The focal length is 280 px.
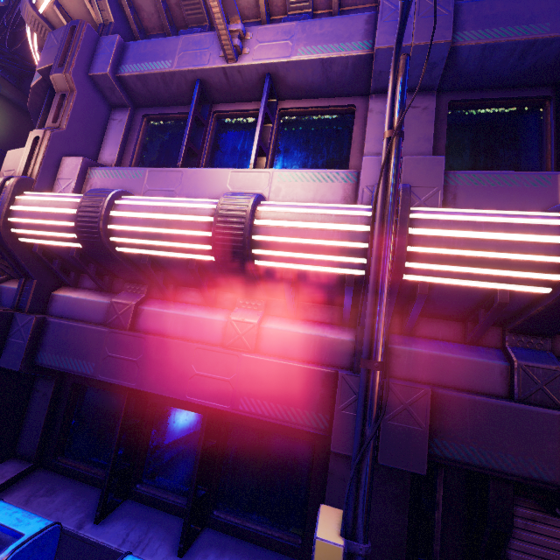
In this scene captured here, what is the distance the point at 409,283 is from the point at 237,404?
227 centimetres

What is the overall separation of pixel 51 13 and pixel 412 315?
8.51 m

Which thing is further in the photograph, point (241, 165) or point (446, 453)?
point (241, 165)

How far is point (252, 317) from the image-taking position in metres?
3.58

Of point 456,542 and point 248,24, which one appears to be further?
point 248,24

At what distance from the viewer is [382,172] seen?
2.28m

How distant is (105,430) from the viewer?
13.9ft

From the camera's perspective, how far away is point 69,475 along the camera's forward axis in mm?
4016

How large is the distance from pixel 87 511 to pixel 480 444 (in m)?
4.62

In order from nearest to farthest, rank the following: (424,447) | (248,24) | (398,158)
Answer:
1. (398,158)
2. (424,447)
3. (248,24)

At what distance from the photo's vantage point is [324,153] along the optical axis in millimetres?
4320

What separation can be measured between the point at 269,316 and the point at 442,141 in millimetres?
3309

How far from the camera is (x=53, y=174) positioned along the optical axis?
4273 millimetres

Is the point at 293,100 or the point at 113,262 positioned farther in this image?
the point at 293,100

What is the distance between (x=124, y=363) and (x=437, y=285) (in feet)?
12.3

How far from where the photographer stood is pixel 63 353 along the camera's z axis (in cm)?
381

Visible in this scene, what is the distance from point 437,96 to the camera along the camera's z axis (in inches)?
154

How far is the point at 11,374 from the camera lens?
13.2 ft

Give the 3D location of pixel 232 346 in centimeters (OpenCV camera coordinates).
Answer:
(-60, 84, 349)

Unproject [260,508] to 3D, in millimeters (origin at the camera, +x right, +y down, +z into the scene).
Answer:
(-249, 2894, 3541)

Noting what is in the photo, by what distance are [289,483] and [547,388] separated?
9.87ft

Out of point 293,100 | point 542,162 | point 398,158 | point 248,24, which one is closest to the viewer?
point 398,158

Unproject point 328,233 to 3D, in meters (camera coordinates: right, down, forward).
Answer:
(0.48, -0.46, 2.75)
